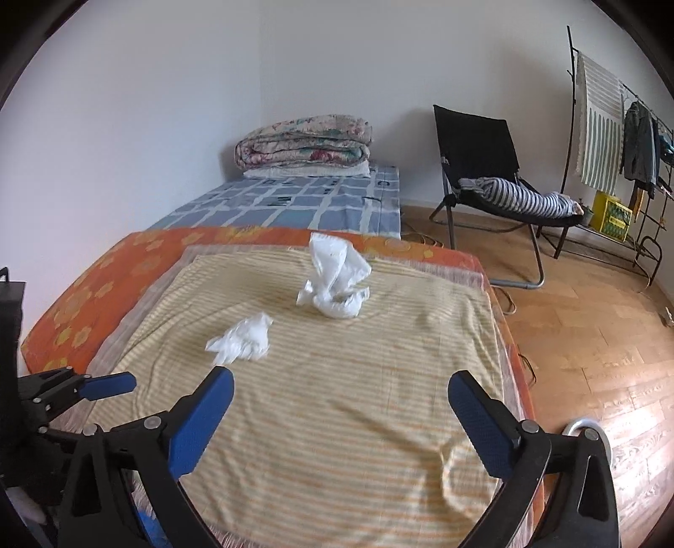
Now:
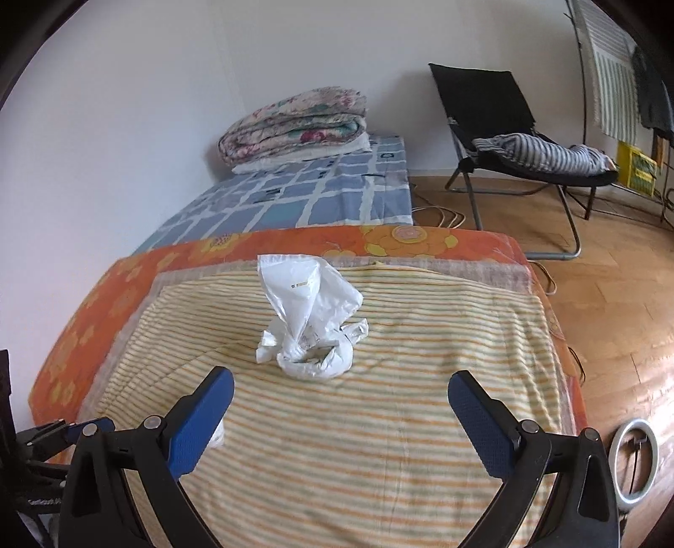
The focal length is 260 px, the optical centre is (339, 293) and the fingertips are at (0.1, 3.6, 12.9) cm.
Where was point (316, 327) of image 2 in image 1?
[341, 282]
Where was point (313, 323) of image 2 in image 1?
[340, 279]
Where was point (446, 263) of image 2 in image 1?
[423, 265]
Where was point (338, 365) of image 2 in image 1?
[353, 307]
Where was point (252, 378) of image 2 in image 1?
[286, 317]
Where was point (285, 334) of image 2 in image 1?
[321, 284]
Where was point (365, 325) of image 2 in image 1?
[367, 291]
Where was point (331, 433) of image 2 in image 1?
[345, 350]
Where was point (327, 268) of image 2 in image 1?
[351, 248]
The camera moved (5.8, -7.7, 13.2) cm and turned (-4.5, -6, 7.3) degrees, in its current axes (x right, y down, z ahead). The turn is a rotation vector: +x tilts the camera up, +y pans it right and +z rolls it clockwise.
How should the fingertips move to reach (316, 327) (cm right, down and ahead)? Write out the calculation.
Same point in image 1: (341, 282)
Lens distortion: small
Corrected for the turn = (341, 282) rotated by (4.5, 6, -7.3) degrees = (366, 259)
Shift in y = 259 − 327 = -68 px
Pixels from centre = 259 − 293 = -34 px
Depth = (focal length × move down − pixels from centre × move ahead) ÷ shift = (260 × (-7.7) − (-34) × 13.2) ÷ (-68) = (-2002 − (-448.8)) ÷ (-68) = -1553.2 ÷ (-68) = 22.8 cm
Right of the camera = (x − centre x) × depth ÷ focal length = (316 − 339) × 22.8 ÷ 260 = -2.0 cm
Down from the camera = (y − centre y) × depth ÷ focal length = (327 − 293) × 22.8 ÷ 260 = 3.0 cm
Offset = (right, down, depth) − fingertips = (-2.0, 3.0, 22.8) − (0.1, 3.6, 12.9) = (-2.1, -0.6, 9.9) cm
Between the fingers? no
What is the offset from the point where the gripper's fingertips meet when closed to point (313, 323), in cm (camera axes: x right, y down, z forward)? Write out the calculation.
Same point in image 1: (340, 279)
Lens distortion: small
Corrected for the turn = (340, 279) rotated by (4.5, 6, -7.3) degrees = (364, 257)
Shift in y = 257 − 323 = -66 px
Pixels from centre = 257 − 293 = -36 px
Depth = (focal length × move down − pixels from centre × move ahead) ÷ shift = (260 × (-7.7) − (-36) × 13.2) ÷ (-66) = (-2002 − (-475.2)) ÷ (-66) = -1526.8 ÷ (-66) = 23.1 cm
Right of the camera = (x − centre x) × depth ÷ focal length = (313 − 339) × 23.1 ÷ 260 = -2.3 cm
Down from the camera = (y − centre y) × depth ÷ focal length = (323 − 293) × 23.1 ÷ 260 = 2.7 cm
Offset = (right, down, depth) − fingertips = (-2.3, 2.7, 23.1) − (0.1, 3.6, 12.9) = (-2.4, -0.9, 10.2) cm
Between the fingers? no
